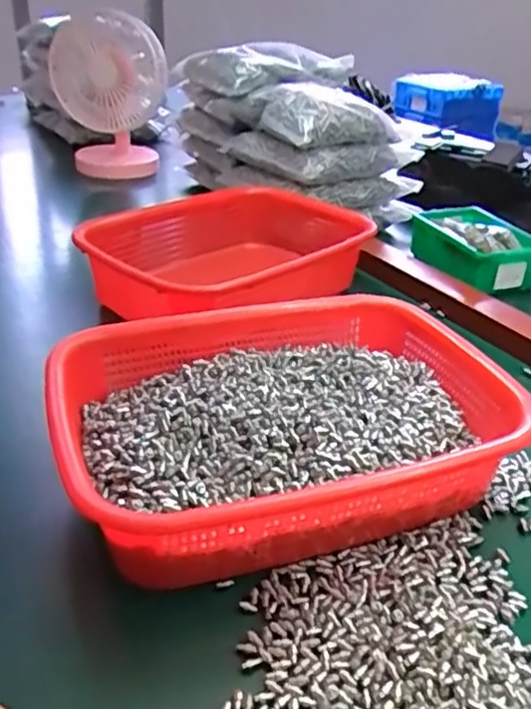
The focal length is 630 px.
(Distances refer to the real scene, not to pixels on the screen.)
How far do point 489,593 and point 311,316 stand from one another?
24.1cm

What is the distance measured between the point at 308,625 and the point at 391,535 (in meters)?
0.082

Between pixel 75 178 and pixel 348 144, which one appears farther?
pixel 75 178

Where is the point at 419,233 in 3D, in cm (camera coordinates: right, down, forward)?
(19.0, -14.9, 78.0)

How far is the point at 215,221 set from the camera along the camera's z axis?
75.4 centimetres

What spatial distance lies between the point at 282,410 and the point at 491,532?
0.153 metres

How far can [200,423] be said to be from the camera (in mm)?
405

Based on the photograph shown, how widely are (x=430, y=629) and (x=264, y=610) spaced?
8.6 centimetres

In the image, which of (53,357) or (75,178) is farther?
(75,178)

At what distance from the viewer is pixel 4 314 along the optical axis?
0.612m

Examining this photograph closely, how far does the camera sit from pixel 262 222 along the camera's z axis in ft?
2.547

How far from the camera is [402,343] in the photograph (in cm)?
51.6

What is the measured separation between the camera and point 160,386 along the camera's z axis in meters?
0.445

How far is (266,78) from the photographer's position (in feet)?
2.745

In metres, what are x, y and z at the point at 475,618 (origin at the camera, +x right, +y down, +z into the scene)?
(0.113, 0.141, 0.337)

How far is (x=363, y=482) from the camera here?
32.5cm

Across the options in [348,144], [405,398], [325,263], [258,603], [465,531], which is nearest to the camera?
[258,603]

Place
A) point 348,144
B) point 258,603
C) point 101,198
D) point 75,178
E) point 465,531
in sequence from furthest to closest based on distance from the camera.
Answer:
point 75,178
point 101,198
point 348,144
point 465,531
point 258,603

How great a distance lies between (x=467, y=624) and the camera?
13.01 inches

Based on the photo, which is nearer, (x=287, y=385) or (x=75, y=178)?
(x=287, y=385)

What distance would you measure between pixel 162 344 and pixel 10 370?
15.0 cm

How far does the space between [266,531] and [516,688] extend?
138 millimetres

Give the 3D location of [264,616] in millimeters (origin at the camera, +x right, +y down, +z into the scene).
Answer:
(0, 138, 333)
